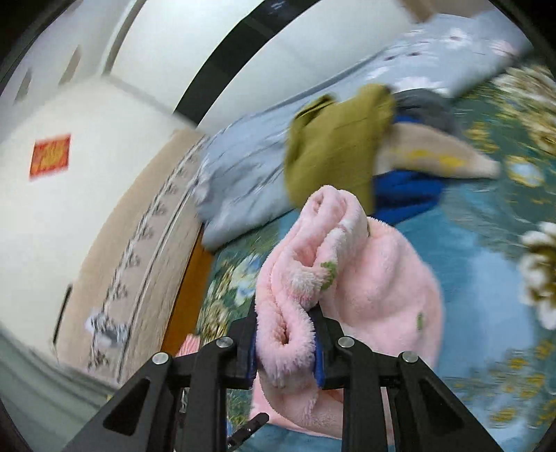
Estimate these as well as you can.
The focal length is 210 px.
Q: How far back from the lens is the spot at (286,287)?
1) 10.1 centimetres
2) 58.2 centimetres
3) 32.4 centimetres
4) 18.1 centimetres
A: 1
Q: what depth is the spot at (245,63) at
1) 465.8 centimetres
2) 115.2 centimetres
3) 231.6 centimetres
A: 2
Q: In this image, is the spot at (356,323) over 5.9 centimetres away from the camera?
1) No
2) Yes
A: 2
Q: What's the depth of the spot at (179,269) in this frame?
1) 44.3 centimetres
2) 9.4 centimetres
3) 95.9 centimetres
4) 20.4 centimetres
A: 3
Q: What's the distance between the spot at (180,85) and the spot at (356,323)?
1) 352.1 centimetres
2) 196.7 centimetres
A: 2
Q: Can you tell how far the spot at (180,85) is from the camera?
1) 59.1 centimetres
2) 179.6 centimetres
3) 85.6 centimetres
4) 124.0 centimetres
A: 4
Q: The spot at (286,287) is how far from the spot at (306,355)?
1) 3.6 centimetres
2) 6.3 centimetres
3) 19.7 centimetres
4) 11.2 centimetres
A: 1
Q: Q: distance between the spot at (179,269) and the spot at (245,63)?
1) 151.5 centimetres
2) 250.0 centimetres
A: 1
